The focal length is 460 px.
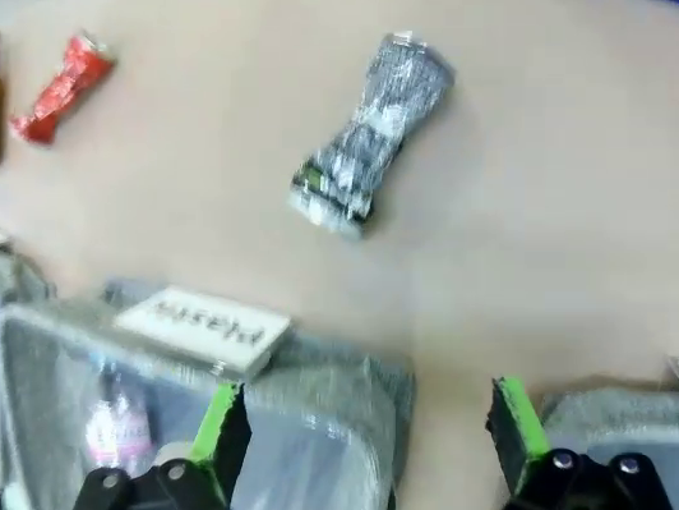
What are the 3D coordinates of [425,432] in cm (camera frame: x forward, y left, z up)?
(30.3, -6.0, -12.5)

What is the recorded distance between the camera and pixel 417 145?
0.312m

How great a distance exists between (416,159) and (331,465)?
228mm

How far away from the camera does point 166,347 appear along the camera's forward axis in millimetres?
262

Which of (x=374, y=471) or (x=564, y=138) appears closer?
(x=374, y=471)

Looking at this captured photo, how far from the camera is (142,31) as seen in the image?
386 millimetres

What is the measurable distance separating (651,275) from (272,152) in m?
0.291

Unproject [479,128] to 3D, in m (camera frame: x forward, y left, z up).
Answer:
(0.301, -0.097, 0.088)

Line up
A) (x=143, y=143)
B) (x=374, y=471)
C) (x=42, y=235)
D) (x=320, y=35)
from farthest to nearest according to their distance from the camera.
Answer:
(x=42, y=235)
(x=143, y=143)
(x=320, y=35)
(x=374, y=471)

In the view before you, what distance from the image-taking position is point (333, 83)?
1.084ft

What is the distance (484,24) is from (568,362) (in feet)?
0.822

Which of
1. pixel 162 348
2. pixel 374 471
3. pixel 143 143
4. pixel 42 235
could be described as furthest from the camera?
pixel 42 235

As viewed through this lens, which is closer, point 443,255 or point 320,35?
point 443,255

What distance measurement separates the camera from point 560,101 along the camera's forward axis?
0.935ft

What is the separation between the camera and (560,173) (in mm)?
285

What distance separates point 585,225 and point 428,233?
109mm

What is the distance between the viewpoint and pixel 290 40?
34.2 centimetres

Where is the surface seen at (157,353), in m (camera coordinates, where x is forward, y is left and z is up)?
(0.245, 0.104, -0.056)

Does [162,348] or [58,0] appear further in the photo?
[58,0]

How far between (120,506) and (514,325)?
0.265 m

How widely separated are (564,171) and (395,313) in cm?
15.3

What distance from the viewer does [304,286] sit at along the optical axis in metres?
0.330

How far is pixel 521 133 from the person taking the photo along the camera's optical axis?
0.960 ft
